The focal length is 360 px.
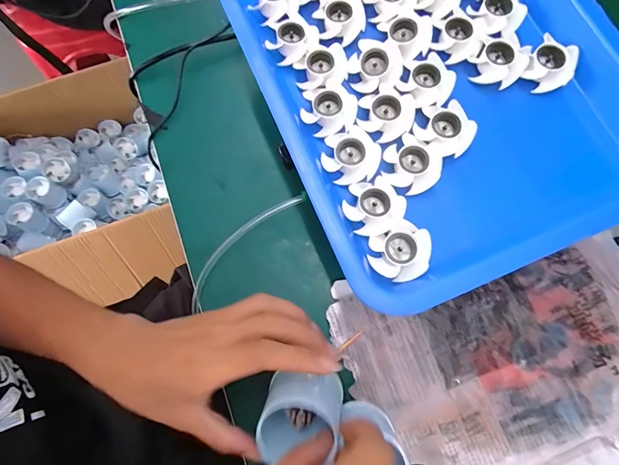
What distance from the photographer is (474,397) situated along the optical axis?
300mm

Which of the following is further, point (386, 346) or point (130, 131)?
point (130, 131)

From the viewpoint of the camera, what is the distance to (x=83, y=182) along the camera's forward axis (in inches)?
32.91

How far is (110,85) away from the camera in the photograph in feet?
2.628

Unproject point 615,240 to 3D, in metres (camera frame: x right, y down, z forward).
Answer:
(0.268, 0.007, 0.316)

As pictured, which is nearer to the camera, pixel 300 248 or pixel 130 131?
pixel 300 248

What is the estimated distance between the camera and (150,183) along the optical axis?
2.680 ft

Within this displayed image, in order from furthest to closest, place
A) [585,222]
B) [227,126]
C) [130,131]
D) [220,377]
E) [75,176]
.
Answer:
[130,131], [75,176], [227,126], [585,222], [220,377]

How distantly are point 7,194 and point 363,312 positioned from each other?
2.814 ft

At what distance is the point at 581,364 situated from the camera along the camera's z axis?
29.8 centimetres

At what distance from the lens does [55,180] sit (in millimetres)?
783

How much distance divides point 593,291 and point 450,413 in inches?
6.16

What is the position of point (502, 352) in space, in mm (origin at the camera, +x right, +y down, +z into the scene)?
(164, 102, 306)

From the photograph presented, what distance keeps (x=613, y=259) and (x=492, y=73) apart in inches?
7.48

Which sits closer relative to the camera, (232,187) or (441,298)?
(441,298)

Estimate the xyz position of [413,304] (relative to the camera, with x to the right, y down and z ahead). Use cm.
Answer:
(6.8, 4.7, 23.6)

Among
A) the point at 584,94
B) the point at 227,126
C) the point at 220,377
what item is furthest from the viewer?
the point at 227,126

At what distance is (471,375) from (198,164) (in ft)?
1.047

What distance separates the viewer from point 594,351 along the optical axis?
0.298 metres

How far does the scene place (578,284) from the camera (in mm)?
300

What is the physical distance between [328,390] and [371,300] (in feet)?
0.231

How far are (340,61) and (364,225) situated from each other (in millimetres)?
137

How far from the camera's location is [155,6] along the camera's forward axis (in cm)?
38.4
